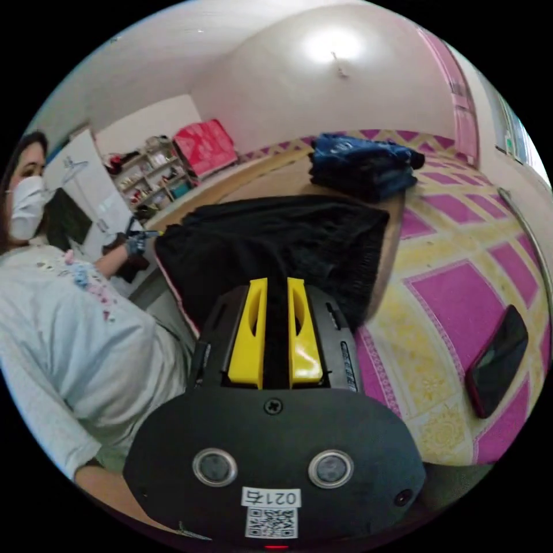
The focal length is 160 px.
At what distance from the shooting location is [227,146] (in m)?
2.439

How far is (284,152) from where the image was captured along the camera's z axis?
200.3 cm

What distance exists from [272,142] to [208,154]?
121.2 cm

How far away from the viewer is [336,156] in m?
0.419

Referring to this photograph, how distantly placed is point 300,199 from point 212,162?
3015 millimetres

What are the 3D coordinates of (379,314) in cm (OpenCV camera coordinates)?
(15.0, 4.9, 21.0)

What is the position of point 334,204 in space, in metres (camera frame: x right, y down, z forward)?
(0.151, -0.203, 0.389)

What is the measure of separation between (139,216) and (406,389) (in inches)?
123.47

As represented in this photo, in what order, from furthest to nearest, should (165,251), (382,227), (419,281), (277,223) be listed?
(165,251) > (277,223) > (382,227) > (419,281)

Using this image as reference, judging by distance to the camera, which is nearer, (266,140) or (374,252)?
(374,252)

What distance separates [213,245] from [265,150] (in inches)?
108.75

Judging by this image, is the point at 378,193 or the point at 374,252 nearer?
the point at 374,252

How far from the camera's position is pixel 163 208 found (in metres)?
2.321

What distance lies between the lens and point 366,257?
26.3 cm

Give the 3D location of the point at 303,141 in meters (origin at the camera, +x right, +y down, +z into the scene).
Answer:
(0.363, -1.971, 1.786)

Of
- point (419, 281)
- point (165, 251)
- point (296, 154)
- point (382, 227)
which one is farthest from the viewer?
point (296, 154)

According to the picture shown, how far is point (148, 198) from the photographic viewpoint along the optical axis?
2171mm

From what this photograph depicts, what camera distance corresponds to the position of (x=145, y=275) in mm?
2338

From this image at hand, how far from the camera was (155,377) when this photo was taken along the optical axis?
0.916ft

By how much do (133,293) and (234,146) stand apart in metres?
3.417

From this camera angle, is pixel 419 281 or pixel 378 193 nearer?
pixel 419 281

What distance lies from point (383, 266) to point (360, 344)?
155 millimetres

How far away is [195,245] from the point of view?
0.538 m
